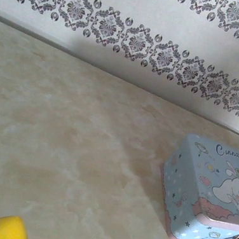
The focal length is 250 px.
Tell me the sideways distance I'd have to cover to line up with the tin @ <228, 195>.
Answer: right: 96 millimeters
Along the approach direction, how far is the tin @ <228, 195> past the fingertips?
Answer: around 175 millimeters
